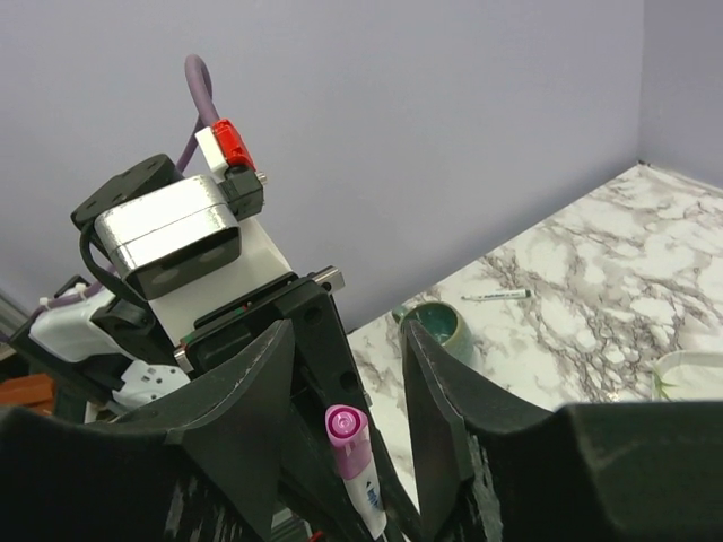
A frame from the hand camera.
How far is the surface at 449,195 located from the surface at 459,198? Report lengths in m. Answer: 0.021
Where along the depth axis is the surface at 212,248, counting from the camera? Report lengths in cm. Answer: 15.9
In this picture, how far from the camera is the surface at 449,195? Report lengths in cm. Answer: 75.7
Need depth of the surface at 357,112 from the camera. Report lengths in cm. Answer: 61.9
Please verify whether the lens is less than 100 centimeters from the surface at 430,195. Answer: Yep.
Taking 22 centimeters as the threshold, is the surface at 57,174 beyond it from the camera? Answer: Yep.
